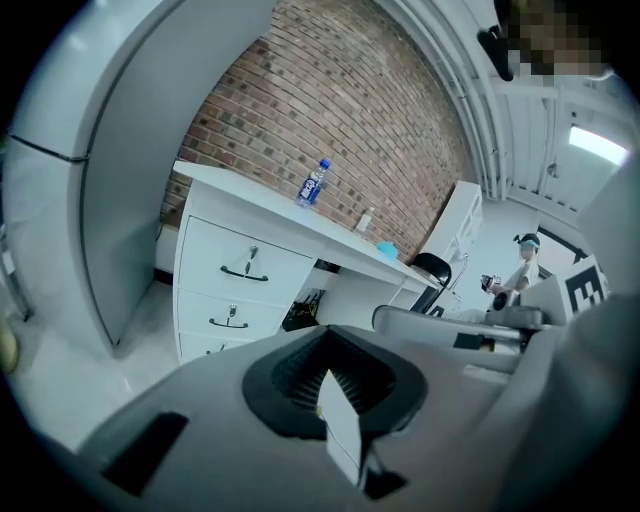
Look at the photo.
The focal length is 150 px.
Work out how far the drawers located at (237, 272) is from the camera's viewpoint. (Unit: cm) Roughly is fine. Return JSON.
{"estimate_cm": 31}
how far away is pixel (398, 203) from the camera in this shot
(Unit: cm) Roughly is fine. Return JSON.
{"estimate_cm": 112}
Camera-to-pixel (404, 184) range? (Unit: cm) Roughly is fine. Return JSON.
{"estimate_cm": 106}
